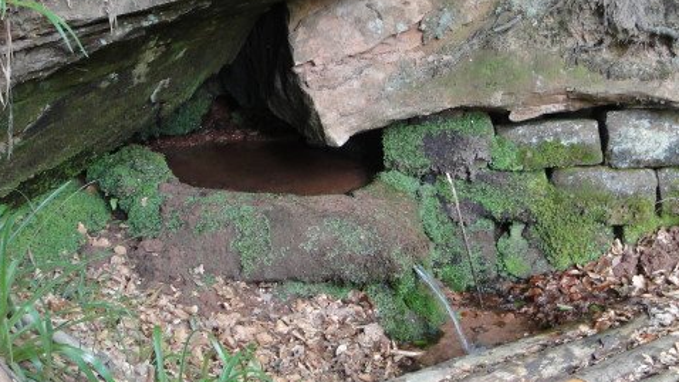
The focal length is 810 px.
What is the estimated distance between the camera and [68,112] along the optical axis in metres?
4.57

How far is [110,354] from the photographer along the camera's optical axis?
146 inches

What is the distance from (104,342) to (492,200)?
10.5ft

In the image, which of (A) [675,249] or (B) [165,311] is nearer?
(B) [165,311]

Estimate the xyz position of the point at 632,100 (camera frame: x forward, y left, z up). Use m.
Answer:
(5.87, -2.04, 0.64)

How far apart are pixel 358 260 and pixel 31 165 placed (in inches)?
84.3

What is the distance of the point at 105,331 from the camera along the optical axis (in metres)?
3.92

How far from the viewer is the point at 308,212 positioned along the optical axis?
538 cm

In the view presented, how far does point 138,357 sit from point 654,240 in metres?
3.95

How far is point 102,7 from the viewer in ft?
12.6

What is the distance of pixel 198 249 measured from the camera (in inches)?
205

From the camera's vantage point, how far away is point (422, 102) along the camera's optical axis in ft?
18.8

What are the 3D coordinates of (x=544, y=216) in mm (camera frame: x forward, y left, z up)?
(6053, -1472, -180)

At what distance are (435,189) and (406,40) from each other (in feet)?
3.73

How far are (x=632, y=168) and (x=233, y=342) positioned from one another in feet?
10.6

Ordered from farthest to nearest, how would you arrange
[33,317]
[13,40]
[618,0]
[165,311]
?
1. [618,0]
2. [165,311]
3. [13,40]
4. [33,317]

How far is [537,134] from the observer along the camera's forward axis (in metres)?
6.06

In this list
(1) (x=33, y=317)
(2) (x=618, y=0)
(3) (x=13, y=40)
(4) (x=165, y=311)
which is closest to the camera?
(1) (x=33, y=317)

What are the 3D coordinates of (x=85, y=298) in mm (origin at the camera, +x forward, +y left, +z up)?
(4241, 1345, -575)

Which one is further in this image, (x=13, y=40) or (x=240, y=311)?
(x=240, y=311)

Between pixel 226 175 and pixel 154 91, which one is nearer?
pixel 154 91

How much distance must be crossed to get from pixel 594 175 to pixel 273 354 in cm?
279

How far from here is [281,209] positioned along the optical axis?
211 inches
